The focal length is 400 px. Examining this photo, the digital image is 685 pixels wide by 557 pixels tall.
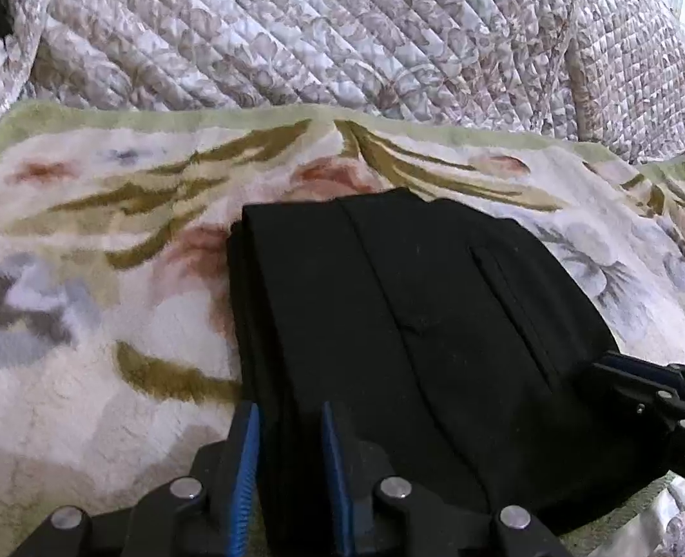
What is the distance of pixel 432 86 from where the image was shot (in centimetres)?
50.1

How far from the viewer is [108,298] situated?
0.597 feet

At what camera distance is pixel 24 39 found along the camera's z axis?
0.292 m

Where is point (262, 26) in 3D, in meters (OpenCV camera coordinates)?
(-0.087, -0.316, 0.416)

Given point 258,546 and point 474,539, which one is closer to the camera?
point 474,539

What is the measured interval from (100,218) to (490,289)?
0.797ft

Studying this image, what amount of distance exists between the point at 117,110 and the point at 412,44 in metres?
0.384

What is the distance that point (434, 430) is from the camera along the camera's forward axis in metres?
0.133

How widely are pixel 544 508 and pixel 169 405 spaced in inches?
6.04

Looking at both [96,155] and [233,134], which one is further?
[233,134]

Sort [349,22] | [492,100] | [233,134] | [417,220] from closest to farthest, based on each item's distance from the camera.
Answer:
[417,220]
[233,134]
[349,22]
[492,100]

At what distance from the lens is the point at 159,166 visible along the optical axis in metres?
0.295

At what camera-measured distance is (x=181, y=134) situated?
35.6cm

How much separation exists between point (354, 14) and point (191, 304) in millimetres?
450

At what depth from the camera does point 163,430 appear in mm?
133

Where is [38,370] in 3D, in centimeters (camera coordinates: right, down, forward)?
(-13.0, 3.8, 13.2)

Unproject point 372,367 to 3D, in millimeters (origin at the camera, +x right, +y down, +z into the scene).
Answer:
(12, 33, 148)

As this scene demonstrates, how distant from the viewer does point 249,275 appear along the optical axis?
19.0 centimetres

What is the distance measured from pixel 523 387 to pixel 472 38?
1.631 feet

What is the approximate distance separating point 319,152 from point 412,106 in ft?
0.837

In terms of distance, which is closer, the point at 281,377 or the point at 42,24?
the point at 281,377

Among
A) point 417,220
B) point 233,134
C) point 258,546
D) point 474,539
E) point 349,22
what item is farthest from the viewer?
point 349,22

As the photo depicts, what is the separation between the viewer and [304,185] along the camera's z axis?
29.3cm
